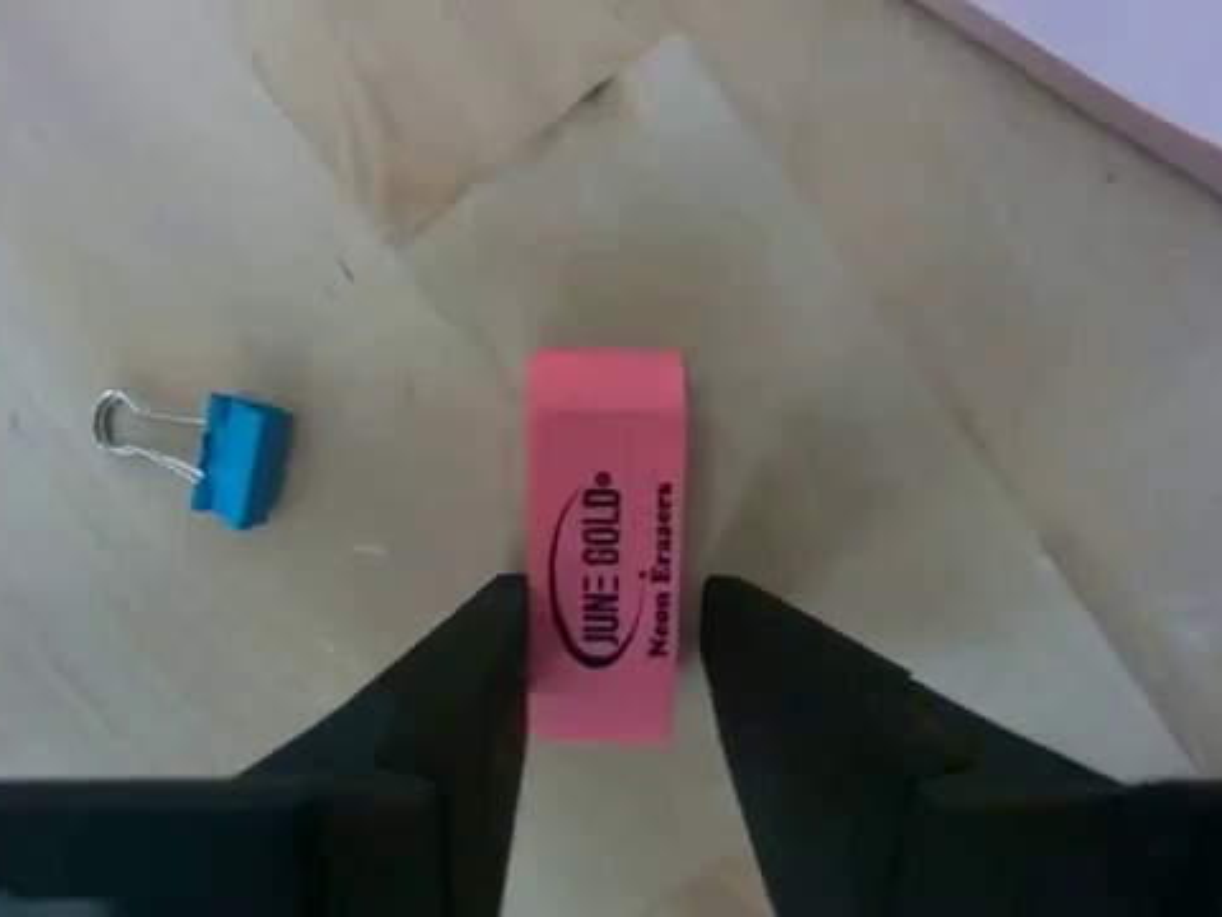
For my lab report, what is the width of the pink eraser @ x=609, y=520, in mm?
19 millimeters
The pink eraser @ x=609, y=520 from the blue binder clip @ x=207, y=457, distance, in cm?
5.2 centimeters
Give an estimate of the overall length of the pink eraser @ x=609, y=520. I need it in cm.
5.1 centimeters
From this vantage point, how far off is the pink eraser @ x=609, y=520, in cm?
10.5 centimeters
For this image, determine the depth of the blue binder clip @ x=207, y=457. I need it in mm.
106 millimeters
